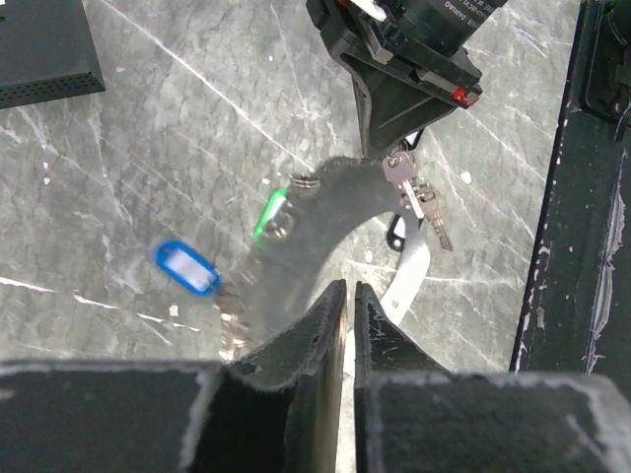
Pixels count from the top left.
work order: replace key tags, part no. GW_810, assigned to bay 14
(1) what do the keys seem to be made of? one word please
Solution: metal
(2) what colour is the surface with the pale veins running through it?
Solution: it's grey with whitish veins.
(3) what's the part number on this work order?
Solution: it's GW_810
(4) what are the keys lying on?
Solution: the keys are on the grey marble-look surface.
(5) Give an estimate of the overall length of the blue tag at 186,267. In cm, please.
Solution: 5.1 cm
